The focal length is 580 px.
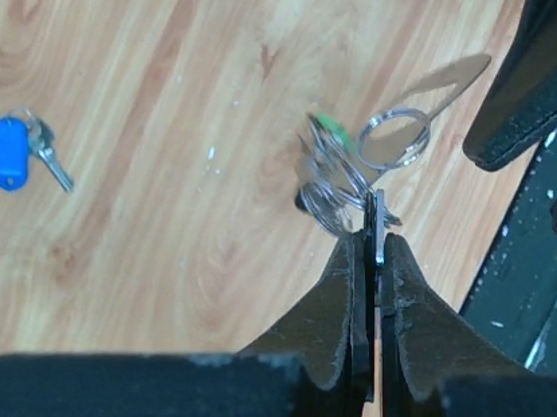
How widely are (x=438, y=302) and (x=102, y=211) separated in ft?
1.18

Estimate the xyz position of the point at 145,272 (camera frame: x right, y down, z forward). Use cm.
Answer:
(-9.0, 4.4, 43.0)

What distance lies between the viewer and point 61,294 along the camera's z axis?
435mm

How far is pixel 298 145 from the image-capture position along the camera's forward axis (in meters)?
0.41

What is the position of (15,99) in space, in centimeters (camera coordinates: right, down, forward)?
(-17.2, -7.3, 41.5)

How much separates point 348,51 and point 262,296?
0.18 meters

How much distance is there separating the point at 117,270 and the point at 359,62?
0.729 ft

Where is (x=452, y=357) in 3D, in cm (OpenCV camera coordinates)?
(2.3, 2.0, 7.5)

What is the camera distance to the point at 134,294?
0.43m

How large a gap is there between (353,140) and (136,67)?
155mm

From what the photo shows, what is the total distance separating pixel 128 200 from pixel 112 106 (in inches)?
2.55

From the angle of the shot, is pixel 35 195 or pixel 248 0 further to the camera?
pixel 35 195

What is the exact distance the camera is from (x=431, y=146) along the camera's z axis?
1.333 ft

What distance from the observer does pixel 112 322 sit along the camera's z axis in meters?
0.44

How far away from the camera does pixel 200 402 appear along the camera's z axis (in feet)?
0.11

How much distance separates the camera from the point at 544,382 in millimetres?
32

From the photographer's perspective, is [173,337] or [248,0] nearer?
[248,0]

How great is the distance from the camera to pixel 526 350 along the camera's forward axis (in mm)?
423

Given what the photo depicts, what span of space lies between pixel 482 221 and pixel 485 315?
7.2cm

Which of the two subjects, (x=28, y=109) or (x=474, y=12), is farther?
(x=28, y=109)

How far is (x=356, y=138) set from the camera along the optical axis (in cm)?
40.8
